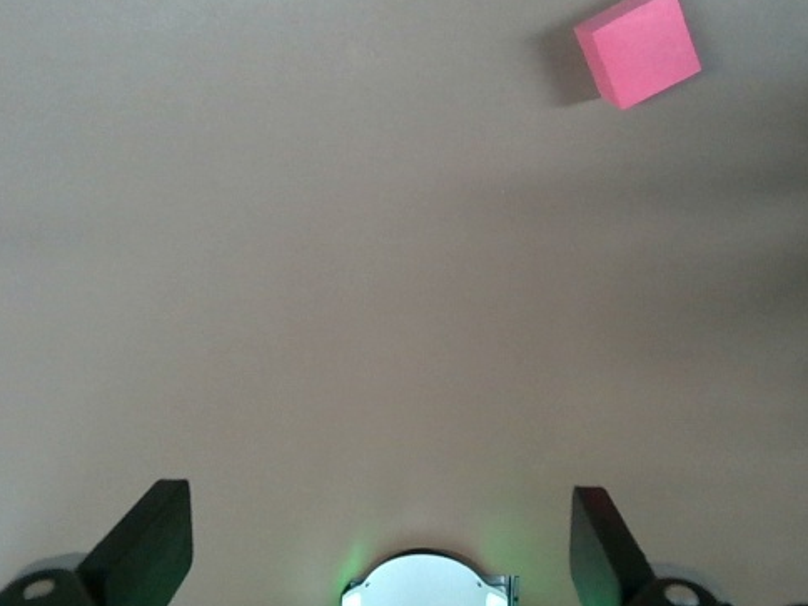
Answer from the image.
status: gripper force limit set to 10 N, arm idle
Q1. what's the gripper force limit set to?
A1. 10 N

Q2. The pink cube near x=640, y=47: how far in front of the fingers, along the direction the hand points? A rough figure will do.
A2. I'd say 293 mm.

Q3. Is the pink cube near x=640, y=47 sitting left or right of the fingertips?
A3. Should be right.

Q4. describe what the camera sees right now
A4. A view down at a plain greyish-beige surface with a pink cube near the top right, and two dark gripper fingers and a rounded white part along the bottom edge.

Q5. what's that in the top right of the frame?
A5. a pink cube

